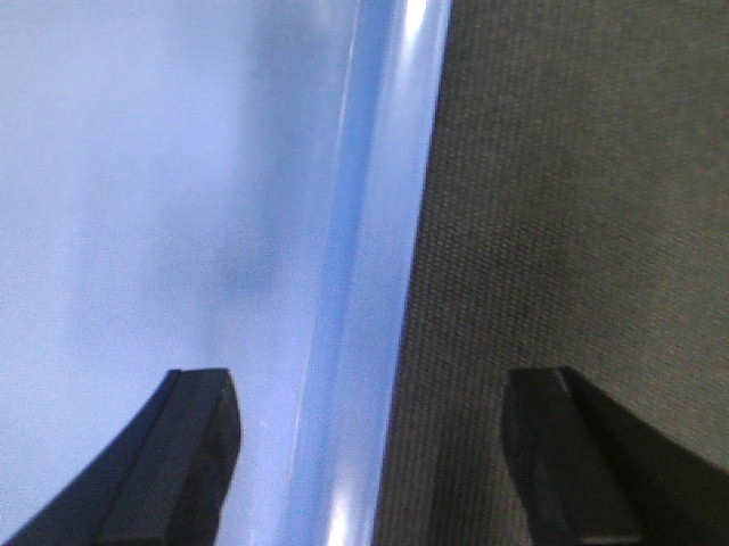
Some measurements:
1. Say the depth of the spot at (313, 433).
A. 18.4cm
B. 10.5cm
A. 18.4cm
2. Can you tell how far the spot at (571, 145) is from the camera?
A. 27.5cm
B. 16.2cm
B. 16.2cm
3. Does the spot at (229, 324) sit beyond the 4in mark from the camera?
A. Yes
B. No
A. Yes
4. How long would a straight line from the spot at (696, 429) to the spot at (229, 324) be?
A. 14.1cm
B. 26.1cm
A. 14.1cm
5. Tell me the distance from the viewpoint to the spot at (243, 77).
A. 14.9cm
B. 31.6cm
A. 14.9cm
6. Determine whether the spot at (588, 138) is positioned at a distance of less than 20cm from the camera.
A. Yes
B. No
A. Yes
